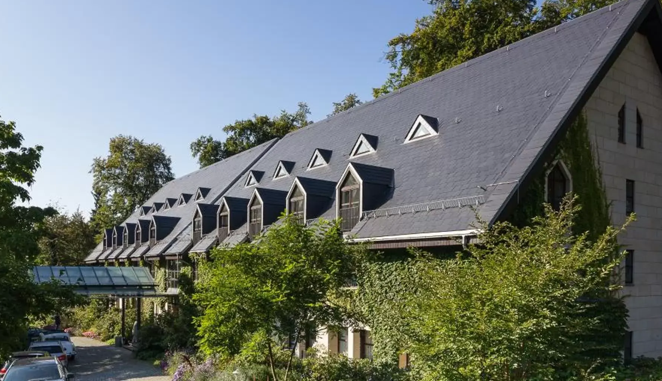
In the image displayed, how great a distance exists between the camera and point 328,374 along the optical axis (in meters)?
14.5

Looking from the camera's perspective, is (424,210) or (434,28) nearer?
(424,210)

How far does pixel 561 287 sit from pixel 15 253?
11.6 metres

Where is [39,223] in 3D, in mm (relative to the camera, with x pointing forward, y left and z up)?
(18325, 10329, -1190)

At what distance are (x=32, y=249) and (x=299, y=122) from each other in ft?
150

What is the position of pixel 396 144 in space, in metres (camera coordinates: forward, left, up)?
(20.21, -2.47, 1.70)

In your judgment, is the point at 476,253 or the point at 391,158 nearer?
the point at 476,253

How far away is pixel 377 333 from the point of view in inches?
596

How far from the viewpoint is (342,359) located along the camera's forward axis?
51.8 ft

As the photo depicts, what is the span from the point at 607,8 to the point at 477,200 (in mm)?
9845

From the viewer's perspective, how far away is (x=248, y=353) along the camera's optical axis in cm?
1314

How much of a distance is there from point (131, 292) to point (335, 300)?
57.3 feet

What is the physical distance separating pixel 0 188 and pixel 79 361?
563 inches

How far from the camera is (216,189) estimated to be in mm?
34300

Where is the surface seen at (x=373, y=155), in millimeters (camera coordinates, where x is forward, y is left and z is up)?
(20787, -1656, 1336)

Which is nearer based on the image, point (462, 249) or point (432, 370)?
point (432, 370)

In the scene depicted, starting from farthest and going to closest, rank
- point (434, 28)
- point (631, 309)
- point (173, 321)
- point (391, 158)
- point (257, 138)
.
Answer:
point (257, 138), point (434, 28), point (173, 321), point (391, 158), point (631, 309)

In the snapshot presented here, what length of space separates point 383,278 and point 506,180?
4.51 metres

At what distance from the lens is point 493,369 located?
10125mm

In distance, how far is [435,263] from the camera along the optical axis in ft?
40.8

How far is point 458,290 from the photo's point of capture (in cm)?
1050

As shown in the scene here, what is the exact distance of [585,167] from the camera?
1545cm

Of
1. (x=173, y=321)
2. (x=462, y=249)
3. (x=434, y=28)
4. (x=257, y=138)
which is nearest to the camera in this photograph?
(x=462, y=249)
